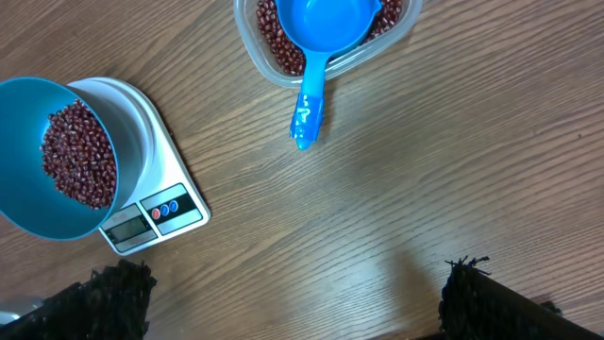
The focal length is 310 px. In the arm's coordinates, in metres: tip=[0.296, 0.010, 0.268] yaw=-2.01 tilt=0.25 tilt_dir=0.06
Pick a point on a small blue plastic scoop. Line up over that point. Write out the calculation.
Small blue plastic scoop: pixel (326, 25)
Where the gripper would land: (328, 149)
Offset right in the image ≈ -0.004 m
Offset up in the image ≈ 0.128 m
Image right, in the arm's axes = (cos(yaw), sin(yaw)) = (cos(-2.01), sin(-2.01)) = (-0.425, -0.905)
Image up, in the arm's axes = (-sin(yaw), cos(yaw)) = (0.905, -0.425)
Move = offset right × image right + offset up × image up = -0.004 × (-0.425, -0.905) + 0.128 × (0.905, -0.425) = (0.118, -0.051) m
New position = tip + move = (0.296, 0.010) + (0.118, -0.051) = (0.414, -0.041) m
Distance to move = √(0.118² + (-0.051)²) = 0.129 m
Lined up already (within 0.02 m)? 0.129 ≥ 0.02, so no
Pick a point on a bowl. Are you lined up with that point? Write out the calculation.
Bowl: pixel (42, 212)
Where the gripper would land: (328, 149)
Offset right in the image ≈ -0.320 m
Offset up in the image ≈ -0.067 m
Image right, in the arm's axes = (cos(yaw), sin(yaw)) = (cos(-2.01), sin(-2.01)) = (-0.425, -0.905)
Image up, in the arm's axes = (-sin(yaw), cos(yaw)) = (0.905, -0.425)
Move = offset right × image right + offset up × image up = -0.320 × (-0.425, -0.905) + (-0.067) × (0.905, -0.425) = (0.075, 0.318) m
New position = tip + move = (0.296, 0.010) + (0.075, 0.318) = (0.371, 0.328) m
Distance to move = √(0.075² + 0.318²) = 0.327 m
Lined up (within 0.02 m)? 0.327 ≥ 0.02, so no
